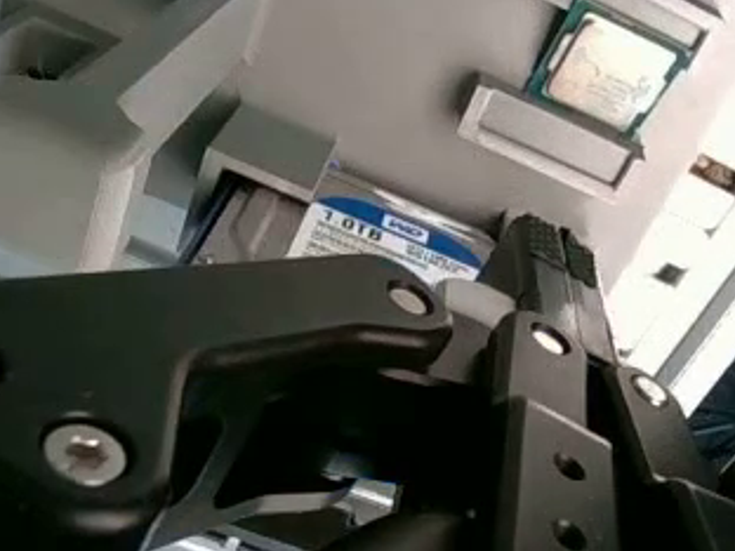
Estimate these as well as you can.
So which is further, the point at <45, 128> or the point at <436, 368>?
the point at <45, 128>
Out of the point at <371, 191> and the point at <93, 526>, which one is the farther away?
the point at <371, 191>
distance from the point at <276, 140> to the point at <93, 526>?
23.5 cm
